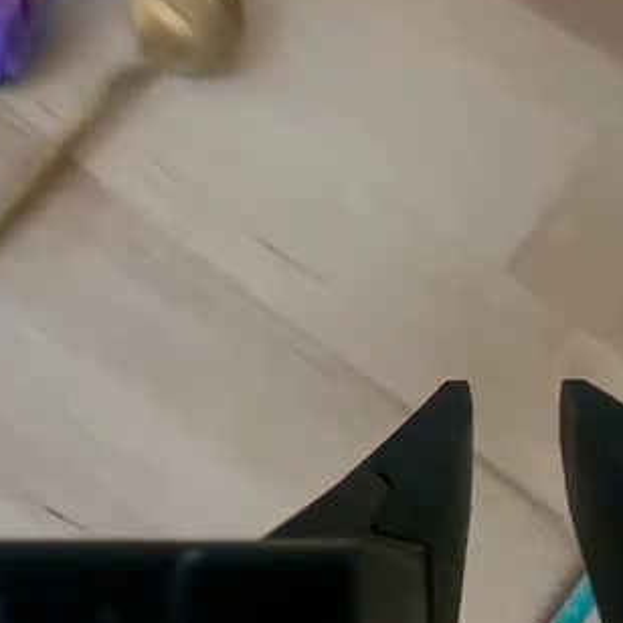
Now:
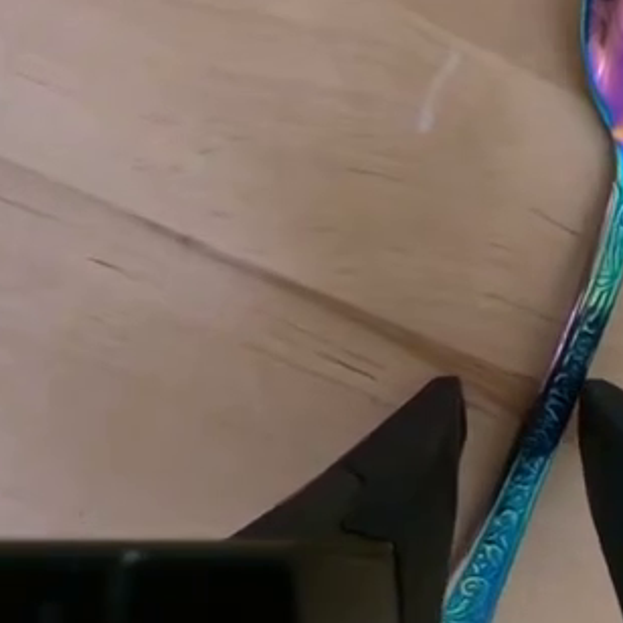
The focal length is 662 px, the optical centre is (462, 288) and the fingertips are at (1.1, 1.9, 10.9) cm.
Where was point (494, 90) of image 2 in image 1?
[601, 364]
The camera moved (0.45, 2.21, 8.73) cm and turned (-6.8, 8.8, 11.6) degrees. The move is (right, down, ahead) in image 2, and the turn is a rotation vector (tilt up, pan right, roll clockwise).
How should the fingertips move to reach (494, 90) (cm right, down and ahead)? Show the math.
Same point in image 1: (601, 364)
Lens distortion: small
Without the rotation = (601, 364) rotated by (6.8, -8.8, -11.6) degrees = (502, 266)
Disparity in y = 266 - 90 = 176 px
Pixels from centre = 266 - 288 = -22 px
Depth = (focal length × move down - pixels from centre × move ahead) / disparity = (662 × 2.21 - (-22) × 8.73) / 176 = (1463.02 - (-192.06)) / 176 = 1655.08 / 176 = 9.4 cm
Right of the camera = (x - centre x) × depth / focal length = (494 - 462) × 9.4 / 662 = 0.5 cm
Down from the camera = (y - centre y) × depth / focal length = (90 - 288) × 9.4 / 662 = -2.8 cm
From the fingertips = (right, down, depth) - fingertips = (0.5, -2.8, 9.4) - (1.1, 1.9, 10.9) = (-0.6, -4.7, -1.5) cm
Between the fingers? no
